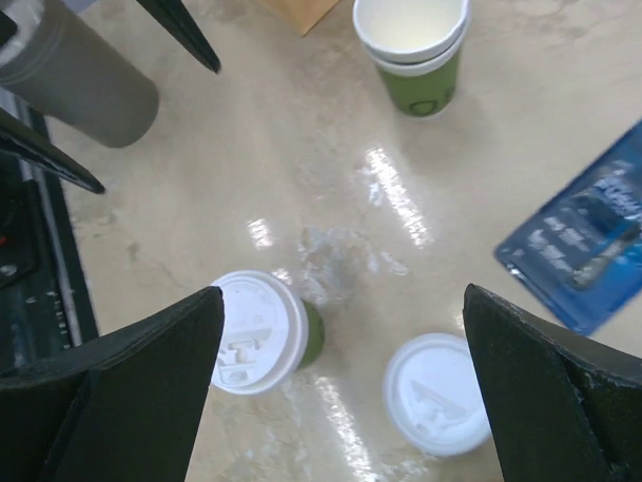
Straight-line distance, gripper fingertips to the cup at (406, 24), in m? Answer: 0.254
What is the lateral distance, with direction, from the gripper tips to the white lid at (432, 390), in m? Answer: right by 0.074
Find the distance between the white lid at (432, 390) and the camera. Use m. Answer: 0.344
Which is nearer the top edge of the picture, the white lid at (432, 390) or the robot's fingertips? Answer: the robot's fingertips
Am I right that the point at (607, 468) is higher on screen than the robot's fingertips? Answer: no
